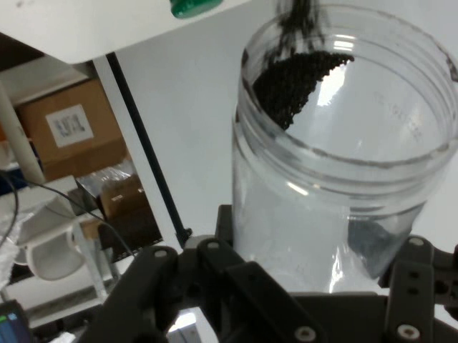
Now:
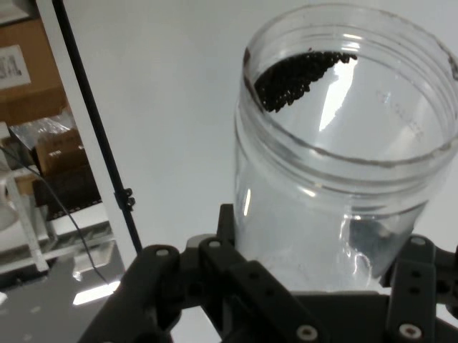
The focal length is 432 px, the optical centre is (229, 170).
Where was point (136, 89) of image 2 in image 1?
[189, 134]
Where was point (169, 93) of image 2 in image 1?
[219, 134]
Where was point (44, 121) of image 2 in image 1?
[106, 170]
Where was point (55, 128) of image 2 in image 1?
[117, 176]
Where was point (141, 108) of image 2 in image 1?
[194, 151]
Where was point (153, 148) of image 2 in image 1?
[208, 188]
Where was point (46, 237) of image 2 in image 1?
[111, 278]
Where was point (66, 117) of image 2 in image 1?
[127, 164]
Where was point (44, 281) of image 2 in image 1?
hidden
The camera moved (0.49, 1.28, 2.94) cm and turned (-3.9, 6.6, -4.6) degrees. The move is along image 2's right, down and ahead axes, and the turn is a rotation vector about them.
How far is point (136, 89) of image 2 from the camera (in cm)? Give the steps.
In image 1: (189, 134)
Lens distortion: small
With the camera's turn undone = (189, 134) rotated by (3.9, -6.6, 4.6) degrees = (142, 98)
Parallax in y = 98 - 89 = 9 px, too small to triangulate
Estimated depth: about 96.4 cm
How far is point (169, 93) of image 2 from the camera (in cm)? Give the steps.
In image 1: (219, 134)
Lens distortion: small
With the camera's turn undone = (219, 134) rotated by (3.9, -6.6, 4.6) degrees = (173, 101)
Parallax in y = 101 - 93 = 8 px, too small to triangulate
Estimated depth: about 97.1 cm
